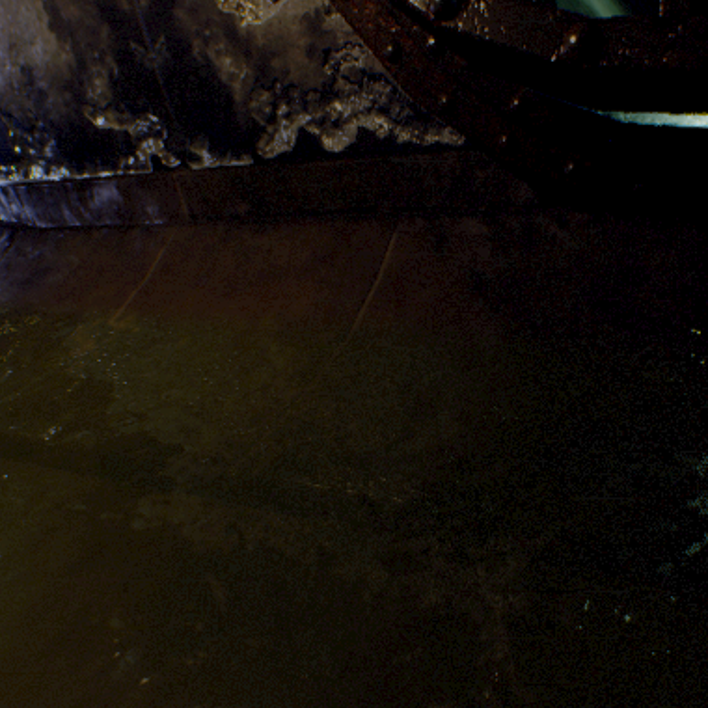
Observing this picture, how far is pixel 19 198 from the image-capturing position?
3918mm

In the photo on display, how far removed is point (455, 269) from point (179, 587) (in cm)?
142

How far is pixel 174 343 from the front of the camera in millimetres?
2579

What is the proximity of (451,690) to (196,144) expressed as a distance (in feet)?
9.21

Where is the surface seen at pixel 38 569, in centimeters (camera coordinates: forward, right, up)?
(175, -84, -59)

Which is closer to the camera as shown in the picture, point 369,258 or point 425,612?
point 425,612

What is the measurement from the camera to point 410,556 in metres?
1.46

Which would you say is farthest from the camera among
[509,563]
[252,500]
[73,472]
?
[73,472]

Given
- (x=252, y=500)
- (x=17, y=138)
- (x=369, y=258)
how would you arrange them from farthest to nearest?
(x=17, y=138) > (x=369, y=258) > (x=252, y=500)

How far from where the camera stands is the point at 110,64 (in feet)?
10.5

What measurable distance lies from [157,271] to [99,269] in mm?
401

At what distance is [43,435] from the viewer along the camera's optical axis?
221 centimetres

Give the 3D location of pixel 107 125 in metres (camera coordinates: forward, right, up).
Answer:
(3.39, -1.23, 1.16)

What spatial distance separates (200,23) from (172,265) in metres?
1.06

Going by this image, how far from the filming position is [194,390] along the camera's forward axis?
224cm

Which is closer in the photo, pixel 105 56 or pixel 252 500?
pixel 252 500

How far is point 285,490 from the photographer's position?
1668 millimetres

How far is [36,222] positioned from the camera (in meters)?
3.89

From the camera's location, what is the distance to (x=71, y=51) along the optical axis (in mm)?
3272

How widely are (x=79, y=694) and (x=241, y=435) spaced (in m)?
0.78

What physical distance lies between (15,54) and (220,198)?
4.48 ft

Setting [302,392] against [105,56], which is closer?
[302,392]

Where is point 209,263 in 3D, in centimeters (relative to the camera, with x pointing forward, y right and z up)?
(292, -63, 41)
